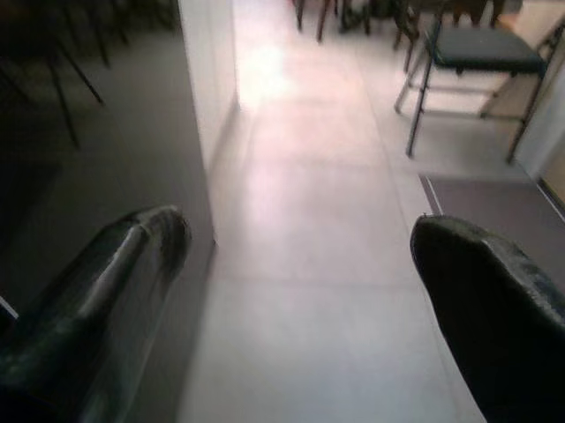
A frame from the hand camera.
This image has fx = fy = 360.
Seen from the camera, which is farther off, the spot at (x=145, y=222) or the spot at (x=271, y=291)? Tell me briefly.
The farther one is the spot at (x=271, y=291).

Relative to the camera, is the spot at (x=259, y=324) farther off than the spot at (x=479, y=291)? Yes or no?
Yes

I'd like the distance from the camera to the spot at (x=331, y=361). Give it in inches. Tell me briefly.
Somewhere near 34.5 in.

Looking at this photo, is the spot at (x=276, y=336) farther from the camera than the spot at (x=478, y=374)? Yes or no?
Yes

